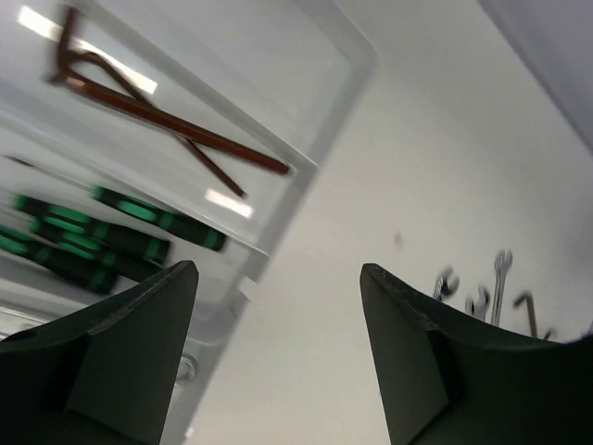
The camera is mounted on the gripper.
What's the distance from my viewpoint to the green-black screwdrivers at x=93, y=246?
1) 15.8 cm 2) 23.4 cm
2
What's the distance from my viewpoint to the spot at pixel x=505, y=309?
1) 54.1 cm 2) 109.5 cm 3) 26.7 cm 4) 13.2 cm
1
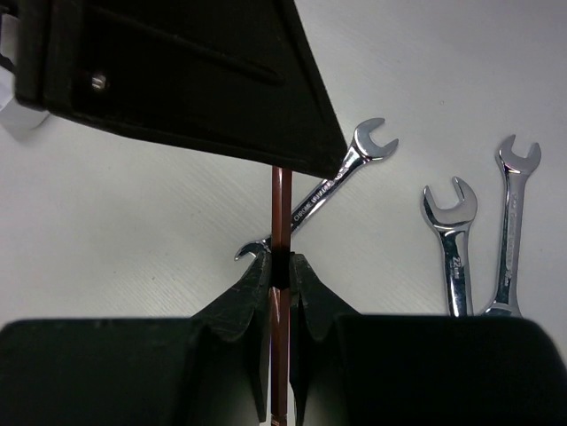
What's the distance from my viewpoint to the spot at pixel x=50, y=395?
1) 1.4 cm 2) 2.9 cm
2
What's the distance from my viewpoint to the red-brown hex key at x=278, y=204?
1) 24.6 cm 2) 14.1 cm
2
